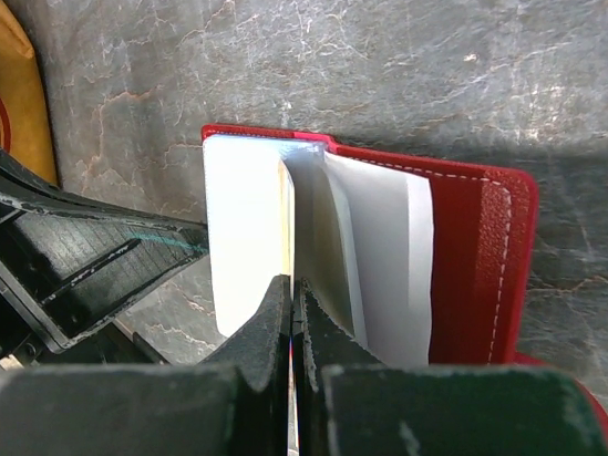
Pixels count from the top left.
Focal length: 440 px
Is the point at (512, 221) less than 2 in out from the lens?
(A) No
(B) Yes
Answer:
A
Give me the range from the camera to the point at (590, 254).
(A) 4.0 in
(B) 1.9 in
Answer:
A
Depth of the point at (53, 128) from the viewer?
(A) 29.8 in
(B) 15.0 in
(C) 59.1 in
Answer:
B
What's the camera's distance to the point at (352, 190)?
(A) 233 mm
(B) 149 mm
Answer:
B
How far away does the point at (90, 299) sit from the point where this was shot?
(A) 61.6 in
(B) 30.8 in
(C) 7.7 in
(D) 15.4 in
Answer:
C
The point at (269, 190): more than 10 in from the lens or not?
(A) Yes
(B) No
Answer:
B
